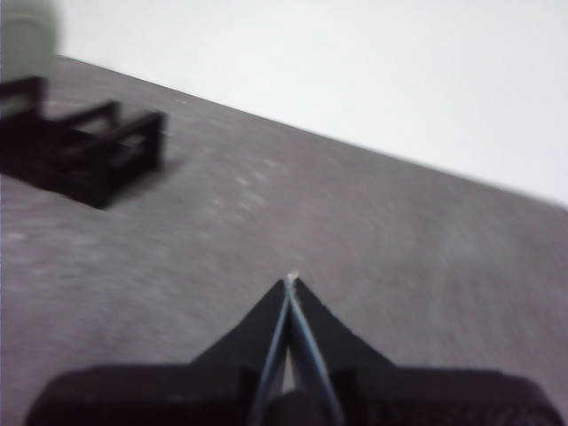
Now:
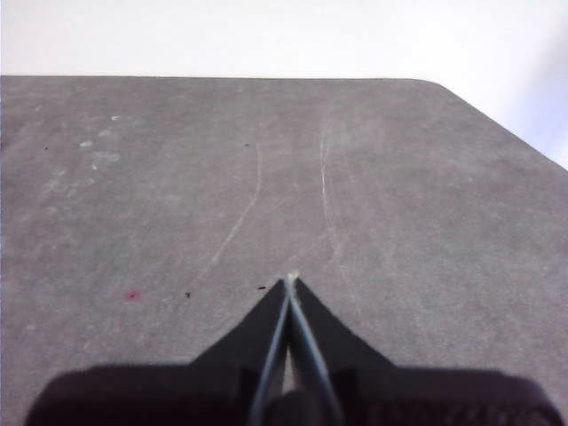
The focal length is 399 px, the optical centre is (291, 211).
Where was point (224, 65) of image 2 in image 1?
[374, 139]
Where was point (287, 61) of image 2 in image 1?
[434, 151]
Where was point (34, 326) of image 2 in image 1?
[172, 334]
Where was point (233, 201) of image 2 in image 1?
[349, 279]
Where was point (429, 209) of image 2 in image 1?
[541, 358]
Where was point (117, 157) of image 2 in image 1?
[264, 202]
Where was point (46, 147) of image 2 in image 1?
[214, 175]
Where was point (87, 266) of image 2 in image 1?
[221, 296]
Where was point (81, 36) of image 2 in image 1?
[265, 85]
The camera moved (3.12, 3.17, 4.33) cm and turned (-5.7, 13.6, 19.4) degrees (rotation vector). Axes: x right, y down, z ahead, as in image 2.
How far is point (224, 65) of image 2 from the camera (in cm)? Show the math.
Same point in image 1: (374, 139)
Lens distortion: small
Without the rotation = (374, 139) rotated by (5.7, -13.6, -19.4) degrees = (245, 91)
Parallax in y = 91 - 65 = 26 px
Pixels from centre = 91 - 211 = -120 px
Depth = (focal length * move down - pixels from centre * move ahead) / parallax = (399 * 3.17 - (-120) * 4.33) / 26 = (1264.83 - (-519.6)) / 26 = 1784.43 / 26 = 68.6 cm
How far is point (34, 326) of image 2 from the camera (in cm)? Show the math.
Same point in image 1: (172, 334)
Lens distortion: small
Without the rotation = (172, 334) rotated by (5.7, -13.6, -19.4) degrees = (113, 352)
Parallax in x = 113 - 34 = 79 px
Pixels from centre = 113 - 291 = -178 px
Depth = (focal length * move right - pixels from centre * move ahead) / parallax = (399 * 3.12 - (-178) * 4.33) / 79 = (1244.88 - (-770.74)) / 79 = 2015.62 / 79 = 25.5 cm
